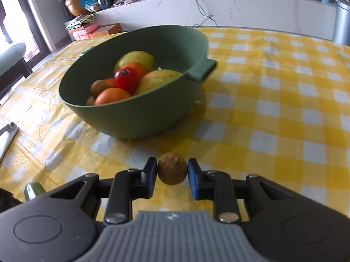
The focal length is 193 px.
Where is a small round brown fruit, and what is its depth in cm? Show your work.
Position in the image: (172, 168)
Endpoints: (172, 152), (172, 185)
Apparent size = 185 - 152 = 33 px
Physical size ~ 2.4 cm
Distance from the camera = focal length * physical size / apparent size = 193 * 2.4 / 33 = 14.0 cm
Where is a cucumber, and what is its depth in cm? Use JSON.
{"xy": [32, 190], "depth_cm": 16.3}
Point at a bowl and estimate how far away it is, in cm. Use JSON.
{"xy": [135, 121], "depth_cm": 18.0}
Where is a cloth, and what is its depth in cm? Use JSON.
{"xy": [291, 103], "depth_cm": 22.1}
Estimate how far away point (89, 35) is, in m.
1.866
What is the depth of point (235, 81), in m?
0.274
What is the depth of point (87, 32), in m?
1.841
